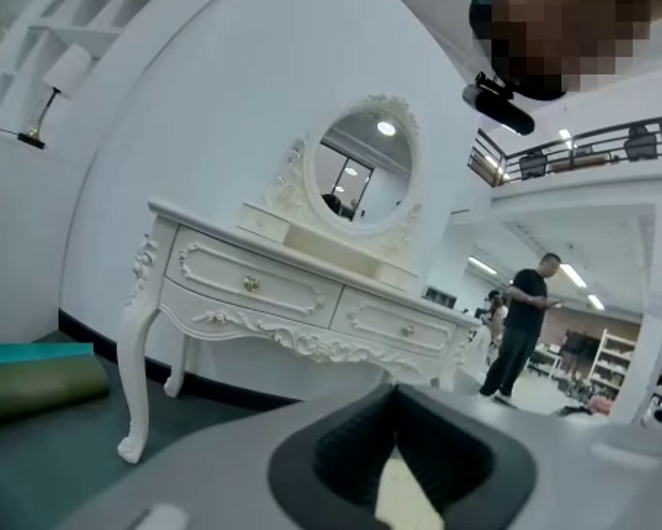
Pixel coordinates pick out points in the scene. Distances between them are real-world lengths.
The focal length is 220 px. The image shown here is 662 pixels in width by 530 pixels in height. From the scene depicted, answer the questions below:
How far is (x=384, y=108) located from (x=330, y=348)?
40.60 inches

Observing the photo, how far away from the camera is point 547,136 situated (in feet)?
8.861

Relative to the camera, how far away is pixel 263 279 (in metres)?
0.492

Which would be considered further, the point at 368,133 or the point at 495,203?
the point at 495,203

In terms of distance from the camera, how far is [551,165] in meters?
2.046

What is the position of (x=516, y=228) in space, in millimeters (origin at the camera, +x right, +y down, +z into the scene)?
(3092, -684, 2868)

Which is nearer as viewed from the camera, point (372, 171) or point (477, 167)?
point (372, 171)

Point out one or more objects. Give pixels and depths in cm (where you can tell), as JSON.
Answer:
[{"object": "person", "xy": [518, 327]}, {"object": "white dressing table", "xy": [282, 289], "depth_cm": 50.9}, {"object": "green rolled mat", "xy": [25, 392]}]

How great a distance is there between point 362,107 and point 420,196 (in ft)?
1.613

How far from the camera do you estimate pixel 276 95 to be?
0.819 metres

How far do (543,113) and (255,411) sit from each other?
5.828m

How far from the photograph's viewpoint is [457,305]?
4.527 metres

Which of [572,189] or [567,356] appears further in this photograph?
[567,356]

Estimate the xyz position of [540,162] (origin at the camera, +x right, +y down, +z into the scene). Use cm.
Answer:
(296.5, -162.0, 217.3)

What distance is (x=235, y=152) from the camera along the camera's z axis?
81.5cm

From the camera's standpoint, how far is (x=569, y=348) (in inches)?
137.70

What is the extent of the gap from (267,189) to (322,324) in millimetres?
576

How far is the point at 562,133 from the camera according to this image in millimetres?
2469
